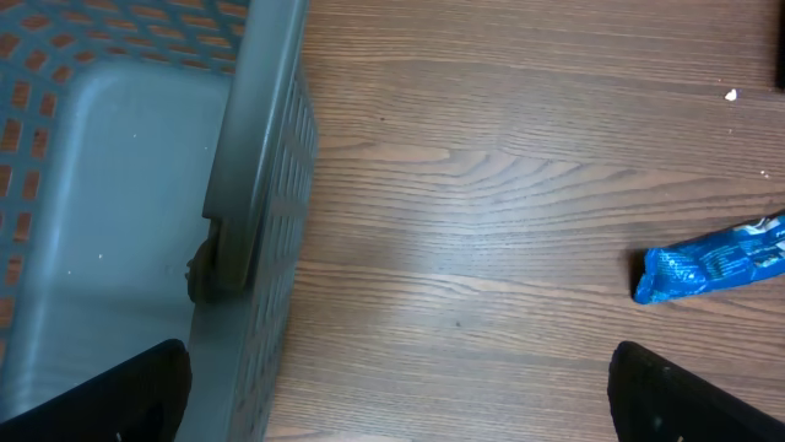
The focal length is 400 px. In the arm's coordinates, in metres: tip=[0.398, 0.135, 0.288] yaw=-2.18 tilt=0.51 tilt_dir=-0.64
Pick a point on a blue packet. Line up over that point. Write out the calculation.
Blue packet: at (731, 258)
Spot straight below the gripper: (387, 271)
Offset right in the image ≈ 0.330 m
Offset up in the image ≈ 0.017 m
Image right, in the arm's axes = (cos(yaw), sin(yaw)) = (cos(-2.18), sin(-2.18)) = (-0.572, -0.820)
Image up, in the arm's axes = (-sin(yaw), cos(yaw)) = (0.820, -0.572)
Move = offset right × image right + offset up × image up = 0.330 × (-0.572, -0.820) + 0.017 × (0.820, -0.572) = (-0.175, -0.280) m
Target = tip + move = (0.398, 0.135) + (-0.175, -0.280) = (0.223, -0.145) m
Length of the move = √((-0.175)² + (-0.280)²) = 0.330 m
Lined up already (within 0.02 m)? 0.330 ≥ 0.02, so no
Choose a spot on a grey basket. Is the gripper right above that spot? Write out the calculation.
Grey basket: at (160, 124)
Spot straight below the gripper: (387, 271)
Offset right in the image ≈ -0.225 m
Offset up in the image ≈ 0.142 m
Image right, in the arm's axes = (cos(yaw), sin(yaw)) = (cos(-2.18), sin(-2.18)) = (-0.572, -0.820)
Image up, in the arm's axes = (-sin(yaw), cos(yaw)) = (0.820, -0.572)
Move = offset right × image right + offset up × image up = -0.225 × (-0.572, -0.820) + 0.142 × (0.820, -0.572) = (0.245, 0.103) m
Target = tip + move = (0.398, 0.135) + (0.245, 0.103) = (0.643, 0.238) m
Length of the move = √(0.245² + 0.103²) = 0.266 m
Lined up (within 0.02 m)? 0.266 ≥ 0.02, so no
